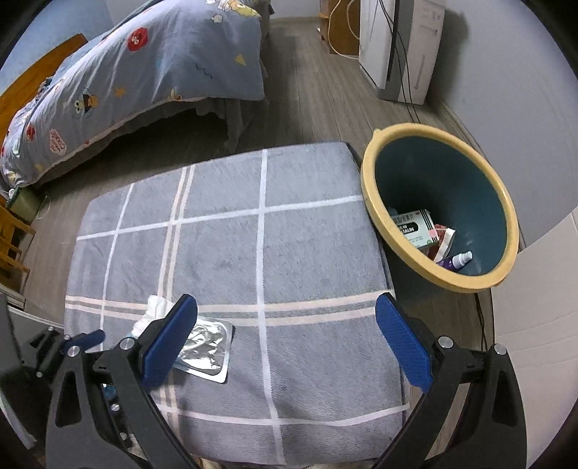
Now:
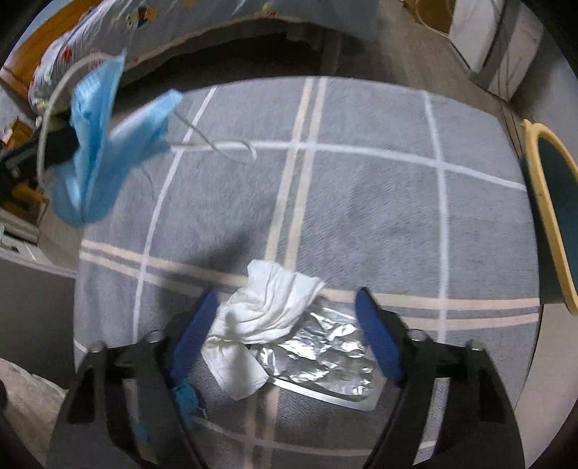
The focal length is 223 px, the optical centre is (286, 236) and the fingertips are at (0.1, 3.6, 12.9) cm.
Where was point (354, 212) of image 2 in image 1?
[200, 259]
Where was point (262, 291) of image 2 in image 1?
[153, 312]
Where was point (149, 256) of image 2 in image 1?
[105, 300]
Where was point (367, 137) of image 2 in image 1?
[213, 206]
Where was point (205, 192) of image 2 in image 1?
[129, 259]
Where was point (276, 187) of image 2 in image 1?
[162, 251]
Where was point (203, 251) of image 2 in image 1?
[130, 293]
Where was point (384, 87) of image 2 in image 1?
[233, 159]
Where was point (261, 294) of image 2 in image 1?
[153, 313]
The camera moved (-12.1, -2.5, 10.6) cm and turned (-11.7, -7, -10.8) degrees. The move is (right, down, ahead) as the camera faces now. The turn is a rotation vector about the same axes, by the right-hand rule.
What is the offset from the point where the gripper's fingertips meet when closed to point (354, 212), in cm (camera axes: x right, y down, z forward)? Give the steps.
Same point in image 1: (200, 259)
Lens distortion: too large to triangulate
Depth by eye ≈ 15.6 cm
Right of the camera ≈ 5.0 cm
Down from the camera ≈ -1.7 cm
From the fingertips = (right, down, depth) - fingertips = (5.0, -1.7, 15.6) - (0.1, 3.6, 12.9) = (4.9, -5.3, 2.7) cm
Between the fingers? no
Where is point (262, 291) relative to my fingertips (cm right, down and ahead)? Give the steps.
Same point in image 1: (153, 312)
Lens distortion: too large to triangulate
Depth by eye ≈ 13.6 cm
Right of the camera ≈ -1.5 cm
Down from the camera ≈ 3.5 cm
From the fingertips = (right, down, depth) - fingertips = (-1.5, 3.5, 13.6) - (0.1, 3.6, 12.9) = (-1.6, -0.1, 0.7) cm
Between the fingers? maybe
